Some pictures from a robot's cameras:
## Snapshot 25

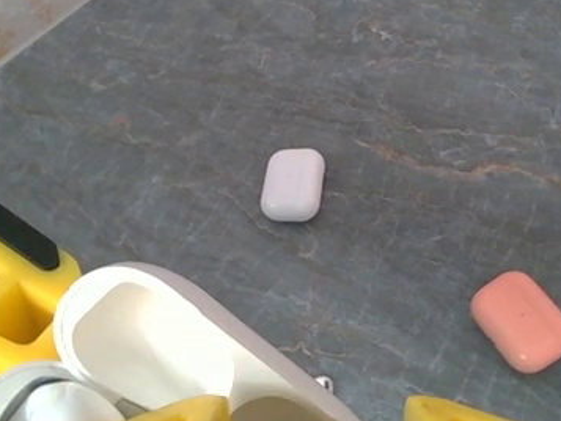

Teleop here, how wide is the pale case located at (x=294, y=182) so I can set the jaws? 4.4 centimetres
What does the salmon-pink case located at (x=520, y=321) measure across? 5.9 centimetres
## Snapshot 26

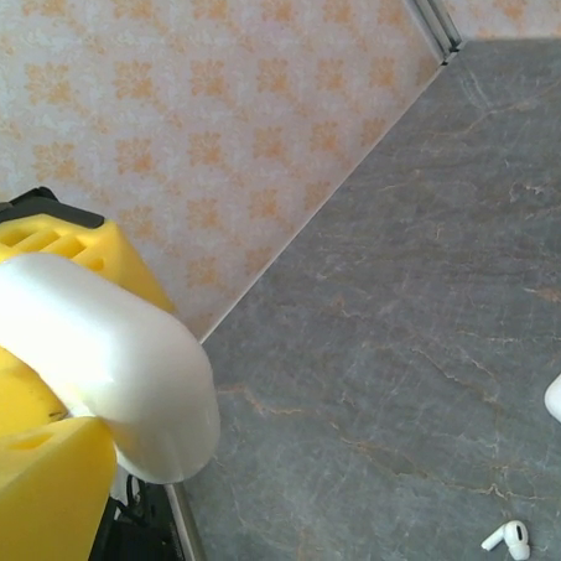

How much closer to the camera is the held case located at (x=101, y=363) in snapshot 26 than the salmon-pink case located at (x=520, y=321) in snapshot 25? 28.4 centimetres
